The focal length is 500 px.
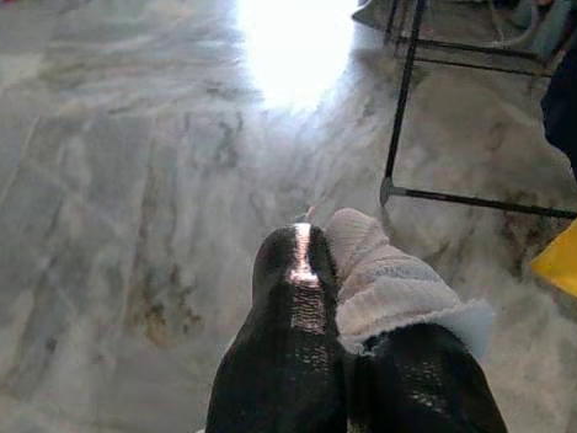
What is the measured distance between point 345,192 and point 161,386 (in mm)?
606

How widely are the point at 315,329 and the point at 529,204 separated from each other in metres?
1.289

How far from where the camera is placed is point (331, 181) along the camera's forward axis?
1.218 meters

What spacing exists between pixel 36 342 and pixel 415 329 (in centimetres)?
95.9

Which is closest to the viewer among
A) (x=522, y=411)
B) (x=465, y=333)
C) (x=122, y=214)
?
(x=465, y=333)

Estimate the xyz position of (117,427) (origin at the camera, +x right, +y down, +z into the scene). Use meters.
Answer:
(-0.272, 0.336, 0.790)

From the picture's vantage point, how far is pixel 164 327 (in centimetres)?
91.2

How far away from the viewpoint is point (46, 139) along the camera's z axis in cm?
125.7

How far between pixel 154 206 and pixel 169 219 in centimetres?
5.6

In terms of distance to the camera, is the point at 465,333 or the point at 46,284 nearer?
the point at 465,333

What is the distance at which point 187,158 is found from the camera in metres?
1.244

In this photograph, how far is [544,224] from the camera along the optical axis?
1163 mm

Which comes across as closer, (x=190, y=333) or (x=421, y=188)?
(x=190, y=333)

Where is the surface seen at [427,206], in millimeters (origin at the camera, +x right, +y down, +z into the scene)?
(332, -25, 1181)

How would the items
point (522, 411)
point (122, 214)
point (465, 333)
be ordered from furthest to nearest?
1. point (122, 214)
2. point (522, 411)
3. point (465, 333)

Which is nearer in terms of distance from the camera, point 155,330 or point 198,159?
point 155,330

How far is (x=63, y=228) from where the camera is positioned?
1.058 meters

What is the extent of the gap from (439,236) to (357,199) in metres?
0.207

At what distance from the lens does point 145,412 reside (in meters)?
0.809

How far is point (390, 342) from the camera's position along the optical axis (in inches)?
2.42

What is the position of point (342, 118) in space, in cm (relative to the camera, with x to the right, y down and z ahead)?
(15.2, -27.4, 139.9)

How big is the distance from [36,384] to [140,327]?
0.187 metres

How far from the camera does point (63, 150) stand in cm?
123.1
